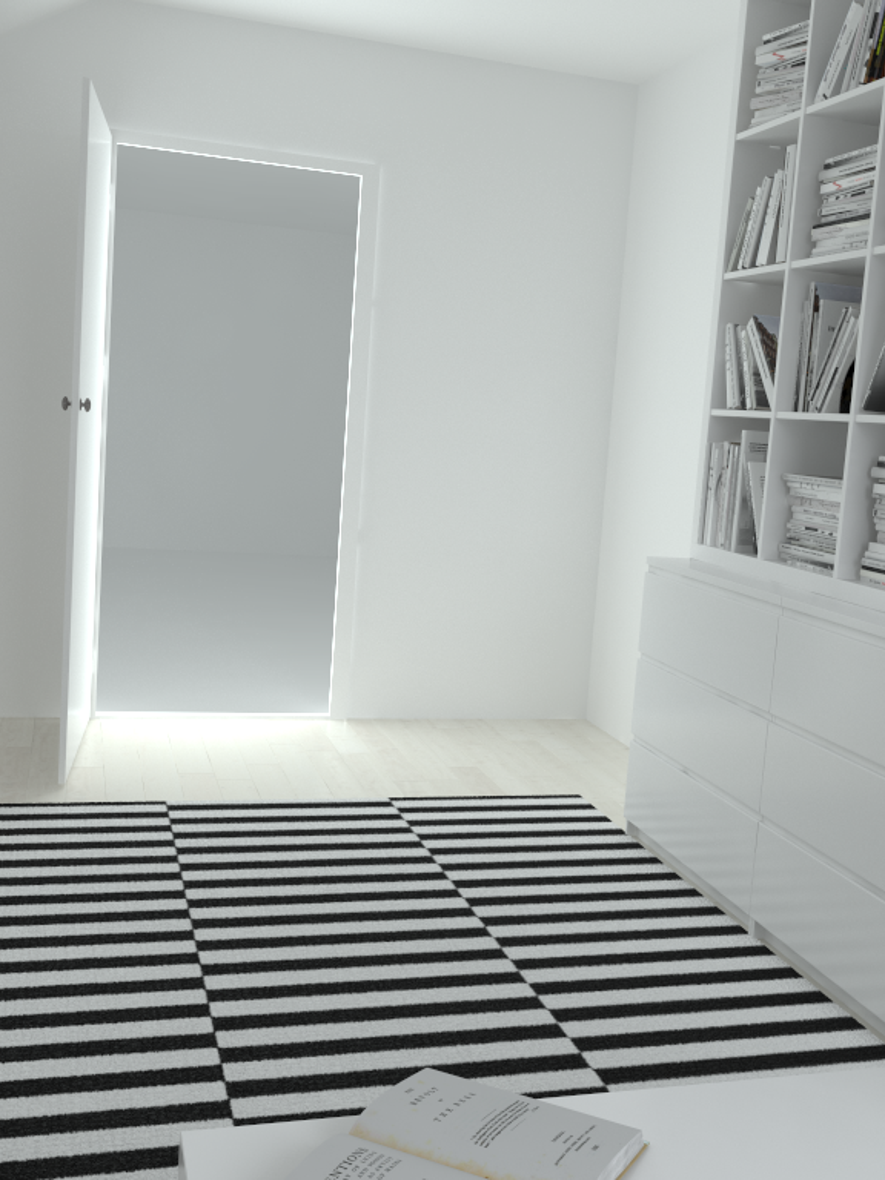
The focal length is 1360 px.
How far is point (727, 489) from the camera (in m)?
3.834
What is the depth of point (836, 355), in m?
3.444
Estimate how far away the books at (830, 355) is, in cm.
347.4
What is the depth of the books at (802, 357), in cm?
349.2
